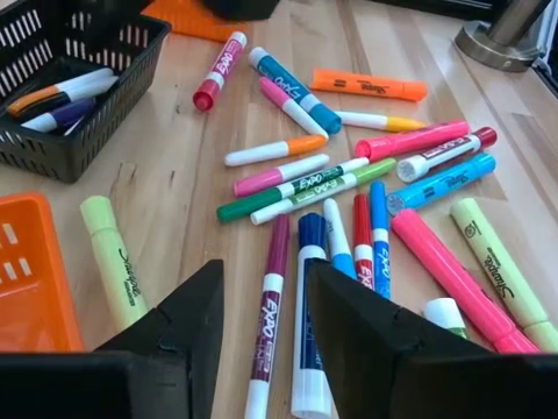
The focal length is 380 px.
Q1. With the camera held level facing north, which way from centre lies the black basket at <20, 51>, west or east?
A1. west

Q2. Suppose a laser rangefinder on the camera measures both. Which reflection returns sooner, the blue marker at <263, 62> or the purple marker at <258, 395>?
A2. the purple marker

Q3. Lowering the maximum range of a depth filter until one of the blue marker at <263, 62> or the purple marker at <258, 395> is dropped, which goes first?
A3. the blue marker

Q4. Compared with the purple marker at <258, 395>, does the blue marker at <263, 62> have more room between it and the photo's top edge?
A4. no

